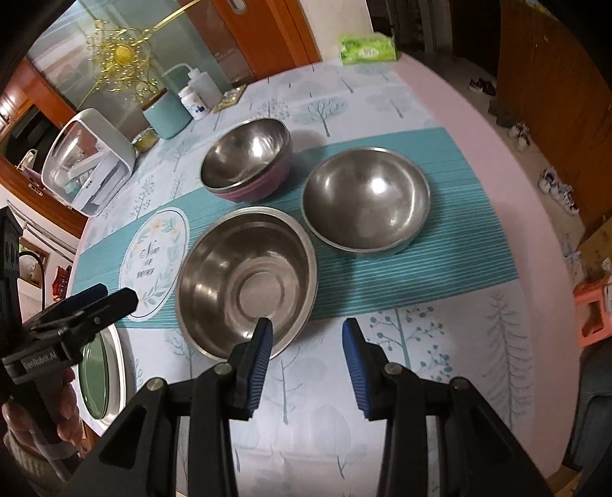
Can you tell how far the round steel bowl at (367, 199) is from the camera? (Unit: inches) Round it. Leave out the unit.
8
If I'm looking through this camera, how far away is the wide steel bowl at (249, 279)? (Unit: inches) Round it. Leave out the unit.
10
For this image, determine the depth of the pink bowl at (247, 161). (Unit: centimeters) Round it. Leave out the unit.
28
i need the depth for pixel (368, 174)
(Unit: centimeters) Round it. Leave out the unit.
20
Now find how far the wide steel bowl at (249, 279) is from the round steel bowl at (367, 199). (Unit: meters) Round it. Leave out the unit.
0.15
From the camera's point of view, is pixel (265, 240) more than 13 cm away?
yep
